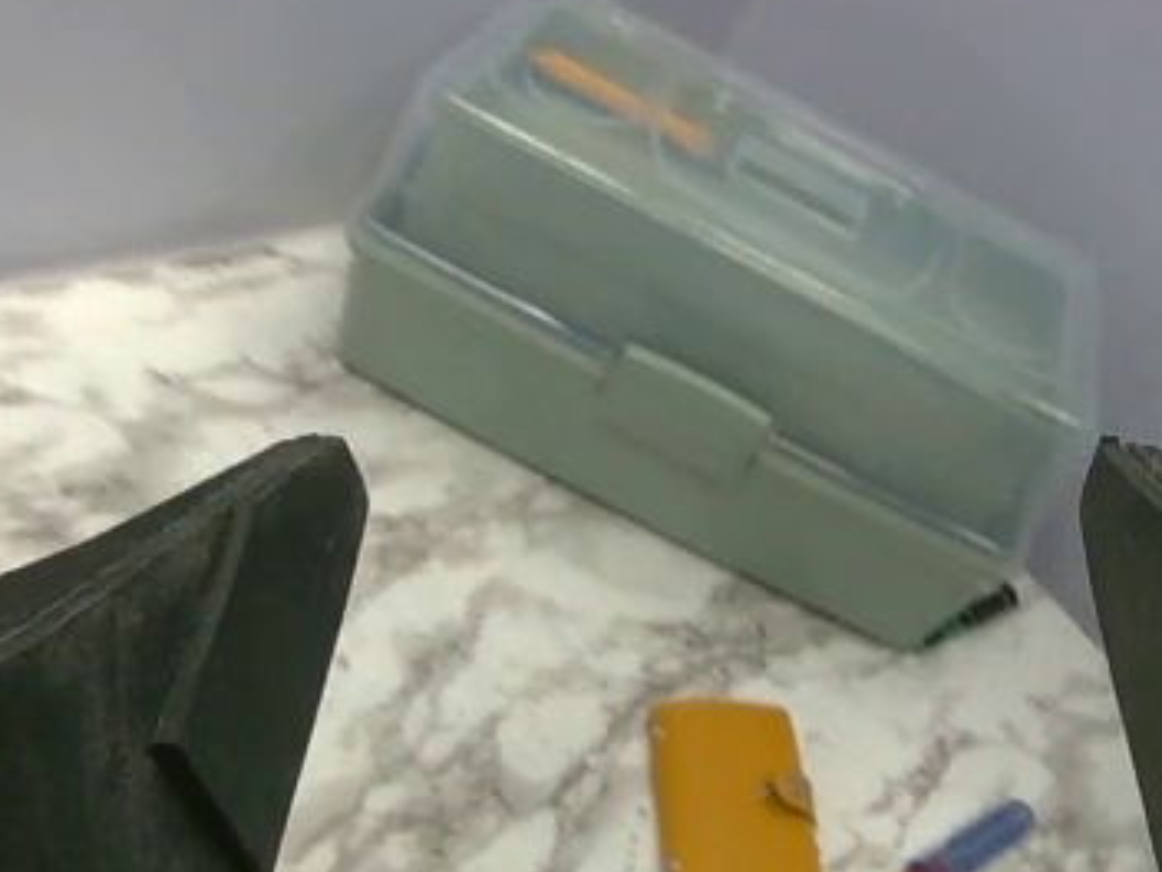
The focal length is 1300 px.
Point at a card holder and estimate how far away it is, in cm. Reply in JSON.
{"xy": [724, 758], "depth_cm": 67.2}
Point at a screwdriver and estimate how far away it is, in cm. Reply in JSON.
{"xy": [1011, 820], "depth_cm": 72.4}
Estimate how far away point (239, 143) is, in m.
0.770
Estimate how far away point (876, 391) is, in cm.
69.8
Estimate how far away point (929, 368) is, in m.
0.685
